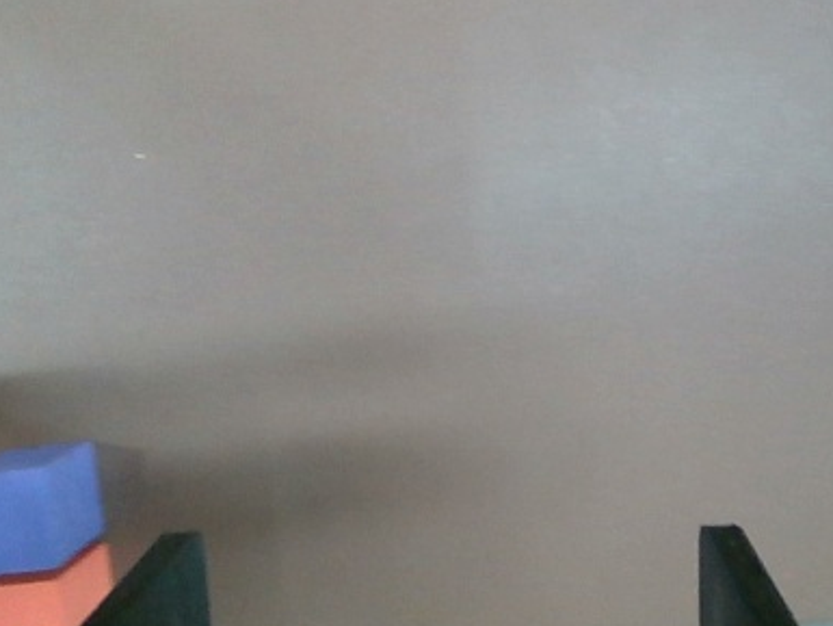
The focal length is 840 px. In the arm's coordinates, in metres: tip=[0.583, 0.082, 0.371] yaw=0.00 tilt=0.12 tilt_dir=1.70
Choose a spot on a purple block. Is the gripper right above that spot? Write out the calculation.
Purple block: pixel (27, 505)
Spot straight below the gripper: (498, 328)
Offset right in the picture ≈ -0.269 m
Offset up in the picture ≈ -0.090 m
Picture right, in the arm's axes = (cos(yaw), sin(yaw)) = (cos(0.00), sin(0.00)) = (1.000, 0.000)
Picture up, in the arm's axes = (-sin(yaw), cos(yaw)) = (0.000, 1.000)
Move = offset right · picture right + offset up · picture up = -0.269 · (1.000, 0.000) + (-0.090) · (0.000, 1.000) = (-0.269, -0.090) m
New position = tip + move = (0.583, 0.082) + (-0.269, -0.090) = (0.314, -0.008) m
Length of the move = √((-0.269)² + (-0.090)²) = 0.284 m
Lined up (within 0.02 m)? 0.284 ≥ 0.02, so no
